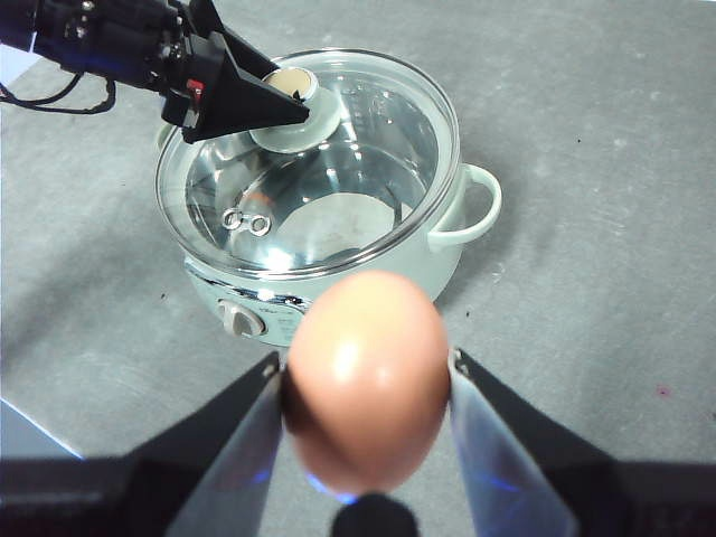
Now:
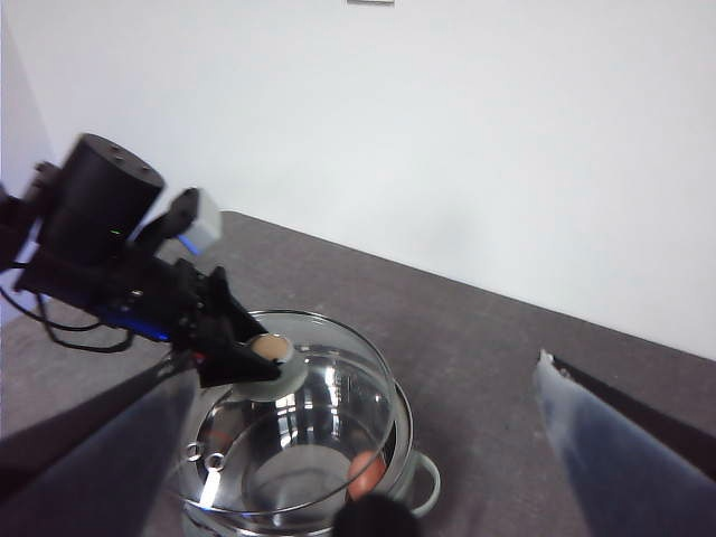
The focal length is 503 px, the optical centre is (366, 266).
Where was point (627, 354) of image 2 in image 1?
out of view
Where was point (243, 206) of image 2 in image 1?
out of view
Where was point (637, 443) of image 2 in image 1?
on the gripper
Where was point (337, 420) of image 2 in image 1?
[359, 156]
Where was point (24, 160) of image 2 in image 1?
out of view
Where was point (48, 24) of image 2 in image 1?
out of view
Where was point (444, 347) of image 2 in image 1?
[492, 60]
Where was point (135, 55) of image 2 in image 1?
out of view
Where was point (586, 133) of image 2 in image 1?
out of view
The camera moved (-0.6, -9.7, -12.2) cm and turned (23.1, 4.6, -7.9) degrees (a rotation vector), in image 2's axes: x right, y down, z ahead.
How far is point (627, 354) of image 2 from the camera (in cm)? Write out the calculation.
Same point in image 1: out of view, so can't triangulate
Depth ≈ 79.0 cm
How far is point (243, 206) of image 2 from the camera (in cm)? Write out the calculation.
Same point in image 1: out of view, so can't triangulate
Depth ≈ 112.0 cm
